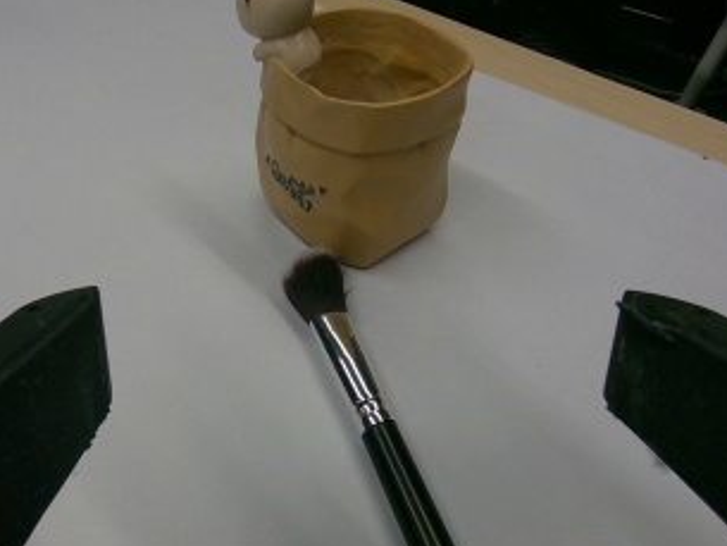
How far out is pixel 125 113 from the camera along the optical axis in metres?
0.290

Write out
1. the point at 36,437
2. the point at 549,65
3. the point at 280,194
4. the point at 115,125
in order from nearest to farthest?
the point at 36,437
the point at 280,194
the point at 115,125
the point at 549,65

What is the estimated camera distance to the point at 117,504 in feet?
0.480

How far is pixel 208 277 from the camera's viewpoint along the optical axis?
20.9 cm

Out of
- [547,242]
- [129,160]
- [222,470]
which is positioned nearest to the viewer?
[222,470]

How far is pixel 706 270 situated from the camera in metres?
0.230

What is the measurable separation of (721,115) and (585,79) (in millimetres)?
1494

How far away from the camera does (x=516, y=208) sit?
9.85 inches

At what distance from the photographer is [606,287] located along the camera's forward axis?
220mm

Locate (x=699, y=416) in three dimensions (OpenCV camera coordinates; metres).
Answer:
(0.043, 0.019, 0.071)

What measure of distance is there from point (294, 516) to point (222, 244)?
11.8 cm

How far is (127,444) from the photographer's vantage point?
0.521ft

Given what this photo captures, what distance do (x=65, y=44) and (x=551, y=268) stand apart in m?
0.352

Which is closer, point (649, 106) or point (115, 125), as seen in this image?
point (115, 125)

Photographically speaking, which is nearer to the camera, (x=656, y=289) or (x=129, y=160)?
(x=656, y=289)

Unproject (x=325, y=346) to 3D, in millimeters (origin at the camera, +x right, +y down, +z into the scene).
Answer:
(-14, 26, 181)

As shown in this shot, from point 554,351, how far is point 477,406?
3.9 centimetres

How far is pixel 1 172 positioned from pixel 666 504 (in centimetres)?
31.0

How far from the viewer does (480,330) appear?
0.658ft

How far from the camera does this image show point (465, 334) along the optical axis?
19.8cm

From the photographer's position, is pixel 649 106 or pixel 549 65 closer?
pixel 649 106

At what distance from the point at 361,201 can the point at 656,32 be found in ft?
6.485

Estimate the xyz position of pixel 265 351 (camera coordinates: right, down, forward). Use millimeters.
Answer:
(-36, 29, 187)
